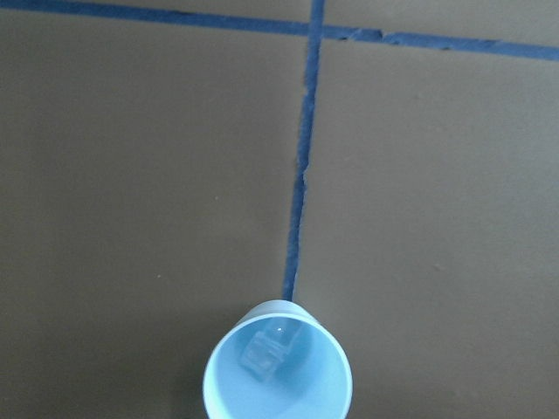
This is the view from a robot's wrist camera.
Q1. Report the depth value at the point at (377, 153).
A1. Roughly 29.6 centimetres.

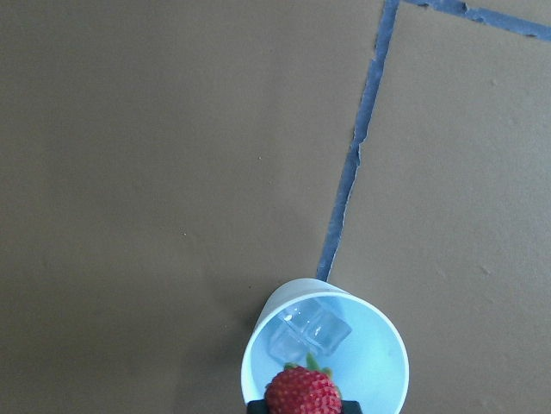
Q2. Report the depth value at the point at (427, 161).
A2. Roughly 26.8 centimetres.

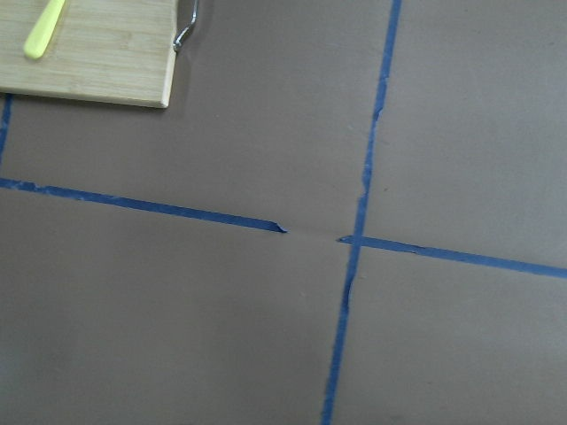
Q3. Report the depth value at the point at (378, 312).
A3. Roughly 42.5 centimetres.

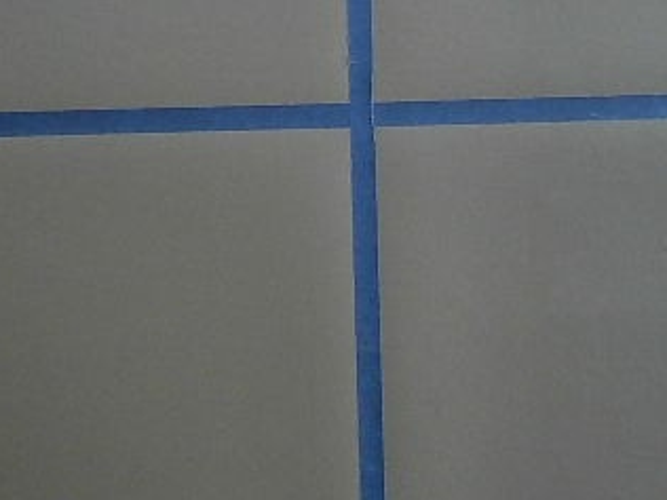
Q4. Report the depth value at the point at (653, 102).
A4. Roughly 38.9 centimetres.

